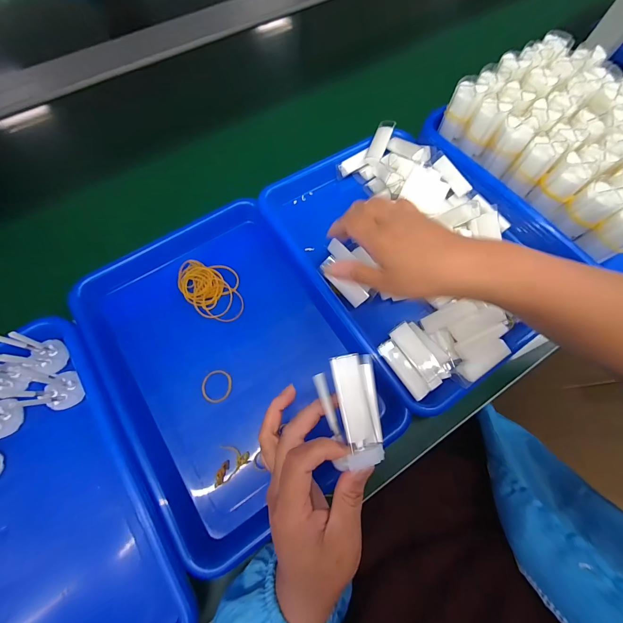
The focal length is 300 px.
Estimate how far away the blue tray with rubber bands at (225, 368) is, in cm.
33.4
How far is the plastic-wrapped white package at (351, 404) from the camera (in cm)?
21.2
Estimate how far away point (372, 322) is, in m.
0.336
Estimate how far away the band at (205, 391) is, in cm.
32.1
